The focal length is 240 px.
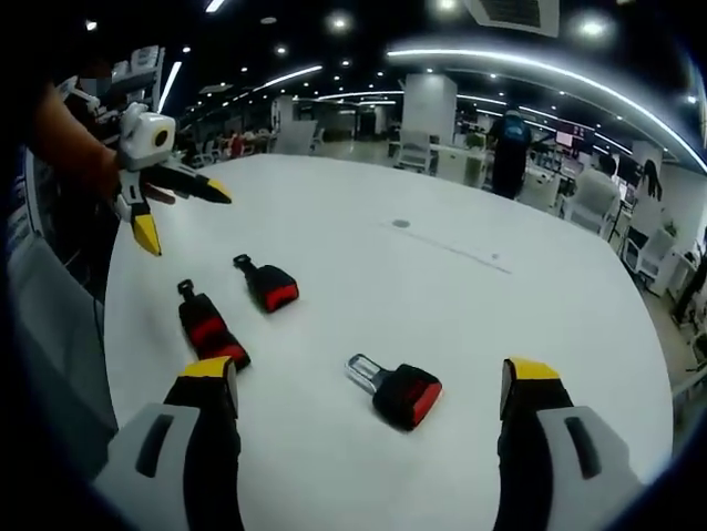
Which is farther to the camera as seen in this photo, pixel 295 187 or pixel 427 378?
pixel 295 187

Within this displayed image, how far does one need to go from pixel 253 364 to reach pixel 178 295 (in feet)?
0.66

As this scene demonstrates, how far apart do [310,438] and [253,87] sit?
7.08 m

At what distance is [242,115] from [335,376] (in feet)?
23.02

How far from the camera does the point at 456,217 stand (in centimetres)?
63.2

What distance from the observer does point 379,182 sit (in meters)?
0.91

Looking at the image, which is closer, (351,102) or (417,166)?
(417,166)

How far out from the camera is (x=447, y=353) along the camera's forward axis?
0.25 m

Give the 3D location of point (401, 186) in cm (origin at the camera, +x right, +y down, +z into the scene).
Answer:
(18.8, -30.9, 87.0)

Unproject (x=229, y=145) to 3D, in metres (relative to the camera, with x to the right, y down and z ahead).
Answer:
(-2.512, -2.392, 3.806)

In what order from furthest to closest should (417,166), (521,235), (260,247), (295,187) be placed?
1. (417,166)
2. (295,187)
3. (521,235)
4. (260,247)

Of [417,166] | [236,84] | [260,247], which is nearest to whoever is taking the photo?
[260,247]

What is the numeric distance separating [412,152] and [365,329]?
287.2 cm

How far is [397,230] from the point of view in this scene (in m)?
0.53

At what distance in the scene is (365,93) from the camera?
186.48 inches

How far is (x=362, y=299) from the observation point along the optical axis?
32.6 cm

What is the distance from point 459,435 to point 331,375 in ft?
0.47

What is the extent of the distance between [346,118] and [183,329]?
634.2 cm

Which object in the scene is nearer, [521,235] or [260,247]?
[260,247]

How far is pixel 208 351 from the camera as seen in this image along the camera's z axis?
0.20 meters

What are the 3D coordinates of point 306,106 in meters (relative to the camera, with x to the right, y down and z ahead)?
(-1.337, -4.368, 5.323)

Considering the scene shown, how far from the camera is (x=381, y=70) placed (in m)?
4.21

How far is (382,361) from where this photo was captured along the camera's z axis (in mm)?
240
